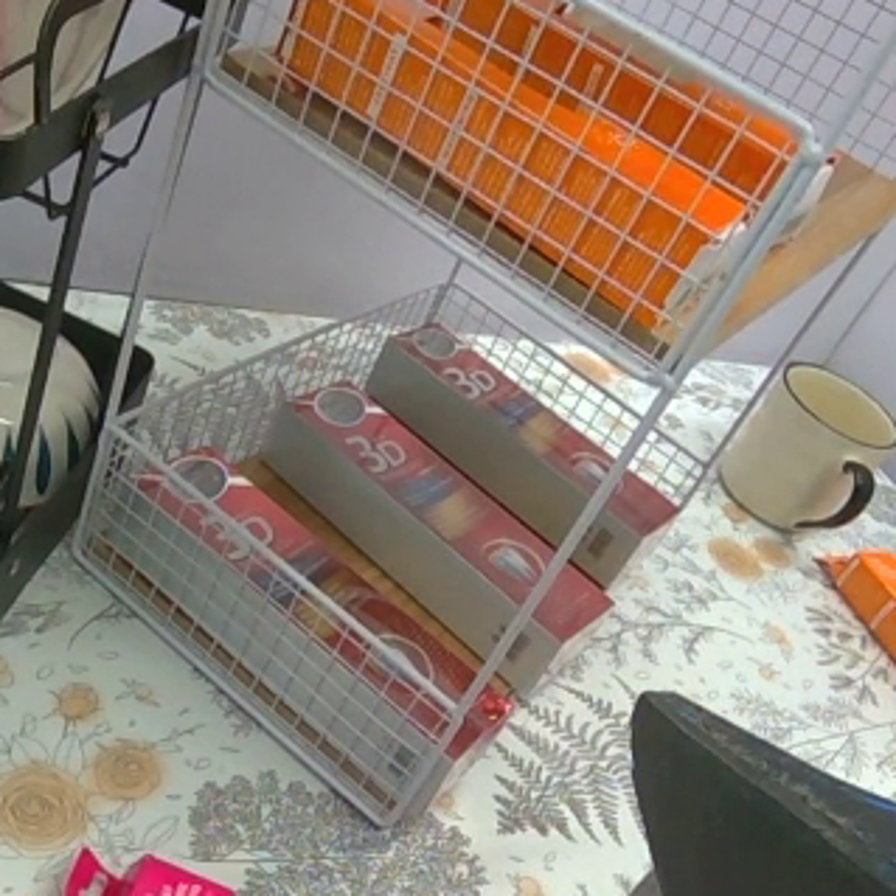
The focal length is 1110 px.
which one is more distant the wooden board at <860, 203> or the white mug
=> the white mug
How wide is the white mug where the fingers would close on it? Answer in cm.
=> roughly 9.5 cm
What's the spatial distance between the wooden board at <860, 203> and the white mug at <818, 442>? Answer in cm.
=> roughly 27.7 cm
